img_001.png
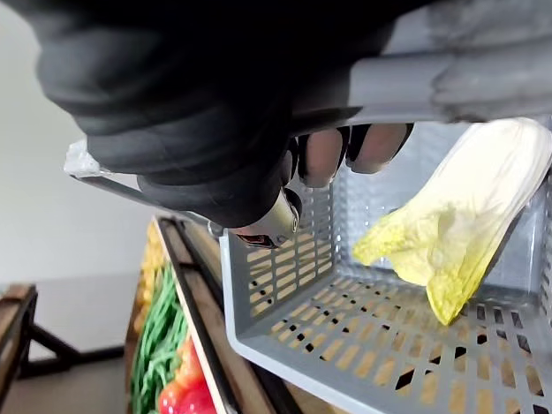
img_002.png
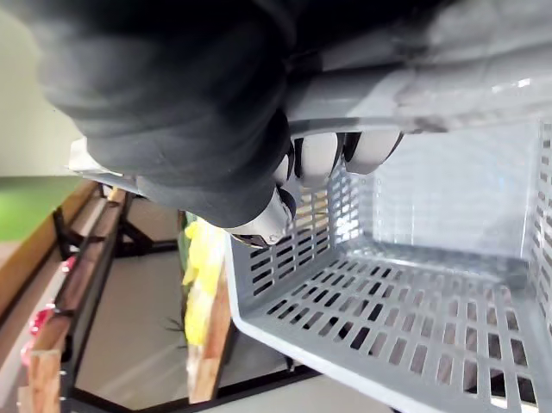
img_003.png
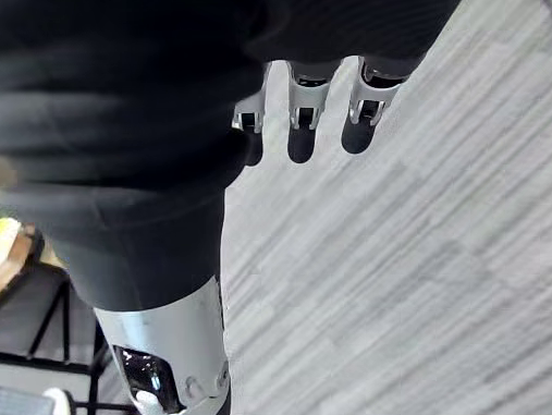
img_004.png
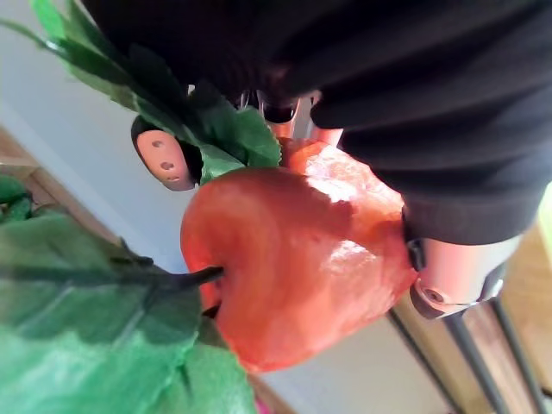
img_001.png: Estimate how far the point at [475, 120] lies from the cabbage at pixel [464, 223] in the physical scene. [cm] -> 23.1 centimeters
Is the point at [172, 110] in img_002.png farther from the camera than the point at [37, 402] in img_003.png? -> no
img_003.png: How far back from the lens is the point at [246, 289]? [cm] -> 114.3 centimeters
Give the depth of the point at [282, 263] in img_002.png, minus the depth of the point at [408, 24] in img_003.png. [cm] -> 24.9 centimeters
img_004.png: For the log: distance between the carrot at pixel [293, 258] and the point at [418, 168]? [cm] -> 3.5 centimeters
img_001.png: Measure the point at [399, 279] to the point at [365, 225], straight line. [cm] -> 8.0 centimeters
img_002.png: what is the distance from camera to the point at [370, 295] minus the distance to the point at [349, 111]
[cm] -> 22.4 centimeters
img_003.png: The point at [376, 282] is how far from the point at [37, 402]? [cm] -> 105.4 centimeters
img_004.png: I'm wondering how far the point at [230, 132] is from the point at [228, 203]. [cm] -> 2.4 centimeters
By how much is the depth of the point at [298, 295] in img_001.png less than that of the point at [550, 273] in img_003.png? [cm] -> 24.0 centimeters
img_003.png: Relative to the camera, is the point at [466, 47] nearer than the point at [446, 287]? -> no
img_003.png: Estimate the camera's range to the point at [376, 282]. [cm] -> 79.6 centimeters
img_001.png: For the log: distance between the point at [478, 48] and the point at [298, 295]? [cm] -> 31.8 centimeters
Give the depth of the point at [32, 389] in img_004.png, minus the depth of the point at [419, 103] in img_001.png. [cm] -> -2.4 centimeters
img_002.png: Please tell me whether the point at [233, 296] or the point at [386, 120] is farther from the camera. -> the point at [233, 296]
